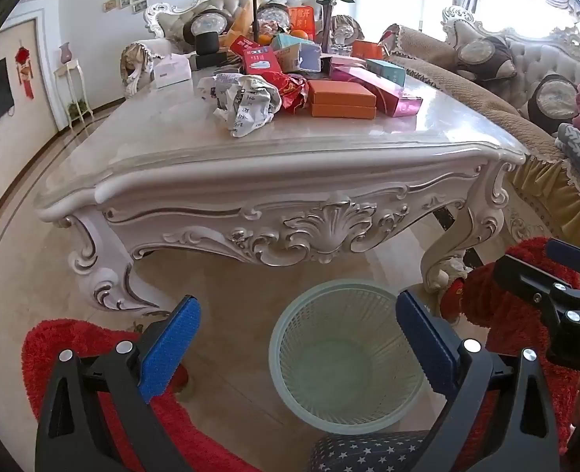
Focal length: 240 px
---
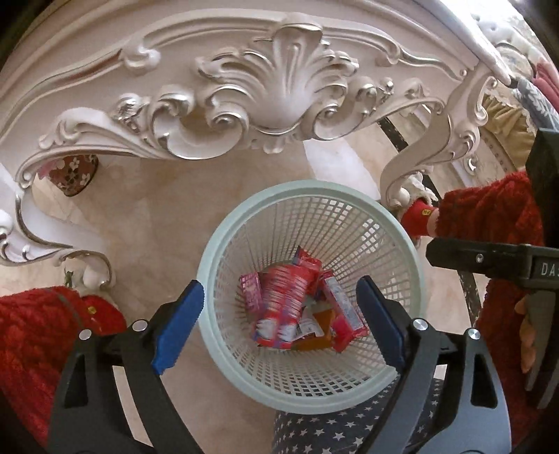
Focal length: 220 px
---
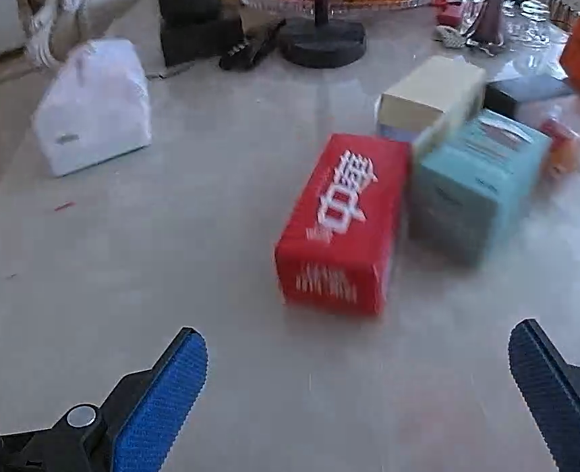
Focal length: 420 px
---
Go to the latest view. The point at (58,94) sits 274 mm from the camera.
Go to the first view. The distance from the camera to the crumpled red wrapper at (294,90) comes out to 210 mm.
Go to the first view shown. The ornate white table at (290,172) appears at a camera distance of 210 mm.
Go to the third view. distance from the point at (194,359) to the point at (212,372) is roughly 76 mm
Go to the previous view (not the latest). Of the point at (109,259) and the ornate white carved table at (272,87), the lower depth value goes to the ornate white carved table at (272,87).
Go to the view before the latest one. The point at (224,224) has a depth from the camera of 208 mm.
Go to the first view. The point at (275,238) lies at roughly 307 mm from the camera.
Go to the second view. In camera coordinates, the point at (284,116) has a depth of 158 mm.
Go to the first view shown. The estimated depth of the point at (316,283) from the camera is 650 mm.
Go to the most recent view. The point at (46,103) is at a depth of 271 mm.
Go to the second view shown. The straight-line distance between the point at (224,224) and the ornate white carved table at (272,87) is 134 mm.
